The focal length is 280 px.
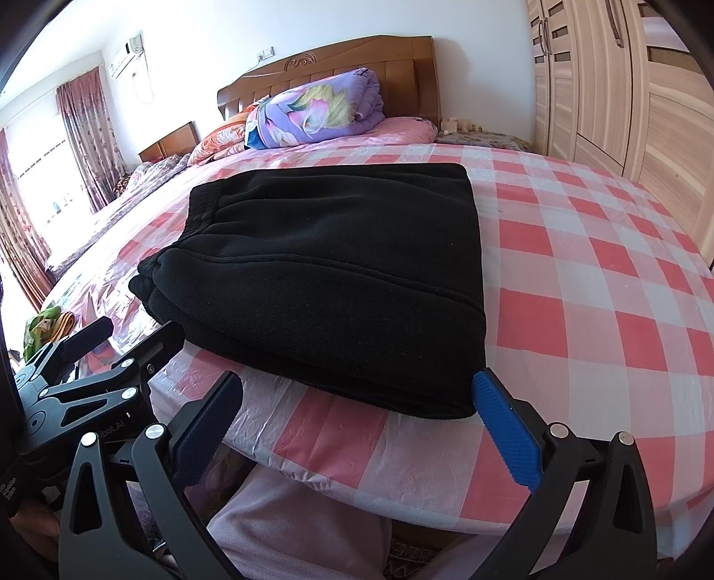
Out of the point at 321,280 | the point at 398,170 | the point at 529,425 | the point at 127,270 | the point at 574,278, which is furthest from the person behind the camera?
the point at 127,270

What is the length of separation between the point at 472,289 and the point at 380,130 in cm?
128.8

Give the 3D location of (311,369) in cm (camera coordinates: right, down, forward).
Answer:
(-2.4, 3.7, 13.6)

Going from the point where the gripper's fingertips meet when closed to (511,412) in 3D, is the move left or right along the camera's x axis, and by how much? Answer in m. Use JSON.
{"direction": "right", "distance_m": 0.049}

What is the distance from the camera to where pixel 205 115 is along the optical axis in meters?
2.018

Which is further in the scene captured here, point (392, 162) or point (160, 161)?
point (160, 161)

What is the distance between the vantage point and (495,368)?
0.511 ft

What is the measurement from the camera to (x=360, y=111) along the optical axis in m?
1.105

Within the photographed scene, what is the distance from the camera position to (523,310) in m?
0.182

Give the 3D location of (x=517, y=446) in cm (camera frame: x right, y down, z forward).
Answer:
(4.9, 4.6, 6.5)

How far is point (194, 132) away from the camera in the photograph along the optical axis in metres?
2.195

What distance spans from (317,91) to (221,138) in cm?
77.9

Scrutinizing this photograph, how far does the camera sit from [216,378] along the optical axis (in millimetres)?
193

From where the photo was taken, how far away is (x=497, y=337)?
6.76 inches

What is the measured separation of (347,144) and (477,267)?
1.068 metres

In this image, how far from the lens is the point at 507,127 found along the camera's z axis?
1.324 m

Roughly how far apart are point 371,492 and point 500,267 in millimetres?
200

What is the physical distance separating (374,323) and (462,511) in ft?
0.364

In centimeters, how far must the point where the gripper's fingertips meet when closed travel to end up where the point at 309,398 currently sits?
5.5

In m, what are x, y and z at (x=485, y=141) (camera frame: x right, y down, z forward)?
(0.712, -0.866, 1.240)

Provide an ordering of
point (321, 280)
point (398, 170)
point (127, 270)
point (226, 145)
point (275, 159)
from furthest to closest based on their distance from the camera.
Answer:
1. point (226, 145)
2. point (275, 159)
3. point (127, 270)
4. point (398, 170)
5. point (321, 280)

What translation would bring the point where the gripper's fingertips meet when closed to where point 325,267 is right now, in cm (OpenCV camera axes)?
(-1.9, -5.2, 2.2)

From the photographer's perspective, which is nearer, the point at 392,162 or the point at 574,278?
the point at 574,278

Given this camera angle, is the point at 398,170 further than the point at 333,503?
Yes

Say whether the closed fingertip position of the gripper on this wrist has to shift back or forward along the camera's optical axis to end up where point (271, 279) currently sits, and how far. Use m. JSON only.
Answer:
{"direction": "forward", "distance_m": 0.025}

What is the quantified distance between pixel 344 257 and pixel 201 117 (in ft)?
10.033

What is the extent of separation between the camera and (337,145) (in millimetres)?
1044
